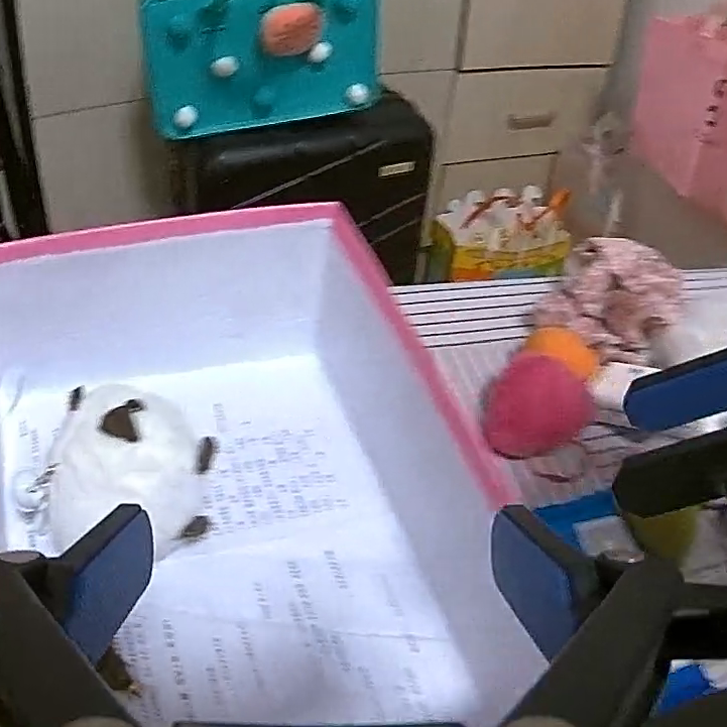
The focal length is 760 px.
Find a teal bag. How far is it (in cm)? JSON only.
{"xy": [263, 36], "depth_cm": 81.6}
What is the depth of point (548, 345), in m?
0.430
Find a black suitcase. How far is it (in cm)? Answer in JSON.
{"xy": [369, 159], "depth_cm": 96.7}
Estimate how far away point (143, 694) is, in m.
0.294
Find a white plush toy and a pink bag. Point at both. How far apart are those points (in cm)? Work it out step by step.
White plush toy: pixel (123, 446), depth ≈ 31.2 cm
Pink bag: pixel (717, 96), depth ≈ 93.9 cm
Gap across the image ≈ 78.1 cm
Depth gap = 93.9 - 31.2 = 62.7 cm
Distance = √(gap across the image² + depth gap²) = √(78.1² + 62.7²) = 100.2 cm
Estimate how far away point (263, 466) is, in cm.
39.2
